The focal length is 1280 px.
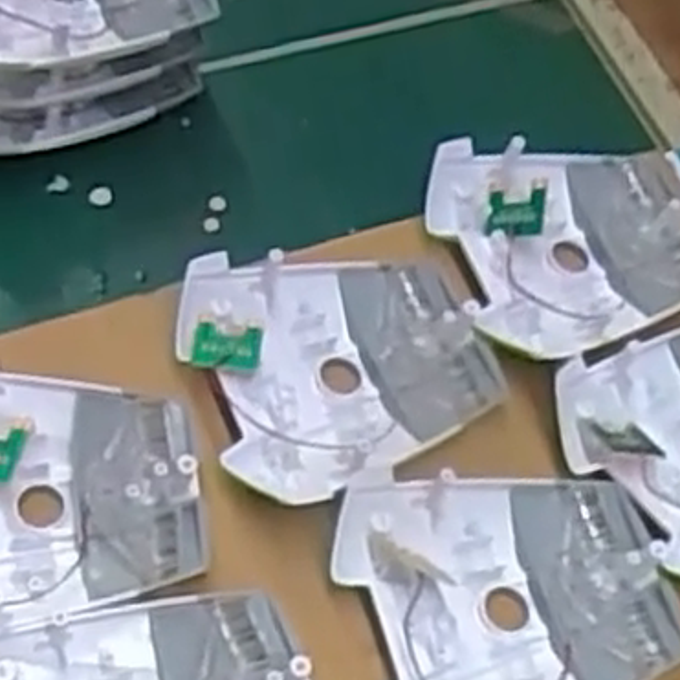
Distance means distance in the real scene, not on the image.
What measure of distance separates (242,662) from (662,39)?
34.8 centimetres

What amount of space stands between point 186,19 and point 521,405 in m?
0.199

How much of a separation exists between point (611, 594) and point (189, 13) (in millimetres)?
271

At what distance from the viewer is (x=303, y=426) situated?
18.39 inches

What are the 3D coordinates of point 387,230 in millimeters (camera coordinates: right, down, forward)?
(19, -45, 519)

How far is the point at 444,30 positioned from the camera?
59.4 cm

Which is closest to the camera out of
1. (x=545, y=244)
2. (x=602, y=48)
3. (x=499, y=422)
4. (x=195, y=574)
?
(x=195, y=574)

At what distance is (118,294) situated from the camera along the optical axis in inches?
19.70

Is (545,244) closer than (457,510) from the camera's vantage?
No

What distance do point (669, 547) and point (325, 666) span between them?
130mm

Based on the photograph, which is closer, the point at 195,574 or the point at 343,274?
the point at 195,574

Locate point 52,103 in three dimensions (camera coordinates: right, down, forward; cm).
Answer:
(-11.2, -9.2, 49.5)

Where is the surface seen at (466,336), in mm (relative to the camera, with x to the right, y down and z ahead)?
(48, -2, 484)

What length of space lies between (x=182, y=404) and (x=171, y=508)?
0.130 feet

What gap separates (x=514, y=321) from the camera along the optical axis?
0.491 meters

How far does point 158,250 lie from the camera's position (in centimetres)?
51.0

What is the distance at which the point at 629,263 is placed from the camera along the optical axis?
521 mm

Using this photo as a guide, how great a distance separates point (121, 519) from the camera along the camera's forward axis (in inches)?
17.09

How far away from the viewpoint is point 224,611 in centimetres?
42.0

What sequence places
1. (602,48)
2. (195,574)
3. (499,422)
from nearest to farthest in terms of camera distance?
(195,574) < (499,422) < (602,48)

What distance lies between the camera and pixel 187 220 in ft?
1.702

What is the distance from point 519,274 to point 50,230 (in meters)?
0.188

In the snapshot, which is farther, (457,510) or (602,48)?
(602,48)
